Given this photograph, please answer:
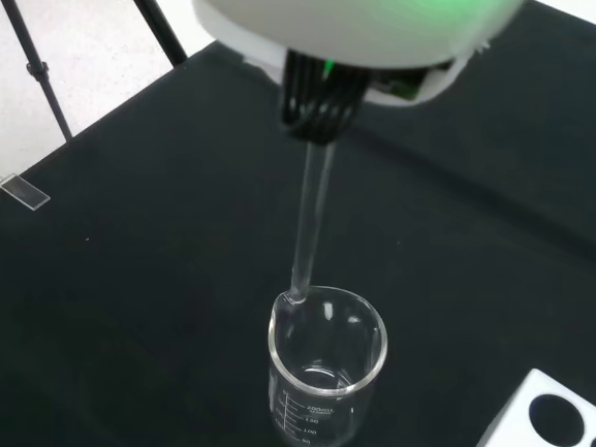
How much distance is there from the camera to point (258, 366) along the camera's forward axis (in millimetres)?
448

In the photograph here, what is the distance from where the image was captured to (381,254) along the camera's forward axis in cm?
51.7

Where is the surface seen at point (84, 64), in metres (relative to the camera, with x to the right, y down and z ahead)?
(-0.607, -0.453, 1.805)

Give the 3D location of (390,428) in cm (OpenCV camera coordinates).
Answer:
(6.2, 13.8, 42.5)

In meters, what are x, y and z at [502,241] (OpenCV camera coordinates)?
(0.172, 0.015, 0.532)

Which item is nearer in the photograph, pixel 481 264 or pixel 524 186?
pixel 481 264

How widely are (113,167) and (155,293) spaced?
14.3 centimetres

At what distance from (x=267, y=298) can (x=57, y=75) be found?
1511mm

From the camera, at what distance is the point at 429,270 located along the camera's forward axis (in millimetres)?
509

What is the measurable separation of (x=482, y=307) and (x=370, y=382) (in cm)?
17.9

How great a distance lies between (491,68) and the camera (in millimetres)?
682

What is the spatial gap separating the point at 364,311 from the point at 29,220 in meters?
0.304

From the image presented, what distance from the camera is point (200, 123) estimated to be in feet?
1.987

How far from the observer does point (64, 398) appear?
42.7 centimetres

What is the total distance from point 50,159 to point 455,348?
38.0 cm

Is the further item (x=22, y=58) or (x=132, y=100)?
(x=22, y=58)

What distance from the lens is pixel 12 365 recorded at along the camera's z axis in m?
0.441

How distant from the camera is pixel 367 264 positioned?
50.9 centimetres

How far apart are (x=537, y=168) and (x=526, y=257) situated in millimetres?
109

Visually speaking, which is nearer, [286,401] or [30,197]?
[286,401]

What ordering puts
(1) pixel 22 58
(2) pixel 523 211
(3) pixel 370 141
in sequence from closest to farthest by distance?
(2) pixel 523 211 → (3) pixel 370 141 → (1) pixel 22 58

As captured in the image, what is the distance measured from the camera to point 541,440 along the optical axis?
0.336m

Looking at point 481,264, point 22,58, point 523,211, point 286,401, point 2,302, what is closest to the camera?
point 286,401
